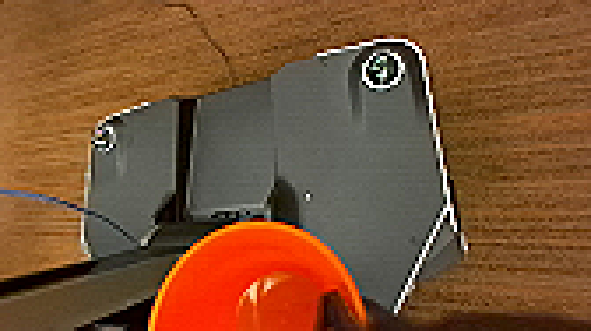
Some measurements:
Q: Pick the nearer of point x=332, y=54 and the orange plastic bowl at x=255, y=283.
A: The orange plastic bowl at x=255, y=283
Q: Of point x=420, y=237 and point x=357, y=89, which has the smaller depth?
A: Point x=420, y=237
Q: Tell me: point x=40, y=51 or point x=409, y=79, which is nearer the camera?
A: Point x=409, y=79
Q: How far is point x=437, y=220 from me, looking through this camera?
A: 37.8 cm
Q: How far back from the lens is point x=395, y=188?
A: 40.6 cm
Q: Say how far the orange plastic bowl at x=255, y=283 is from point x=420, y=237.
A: 27.2 cm
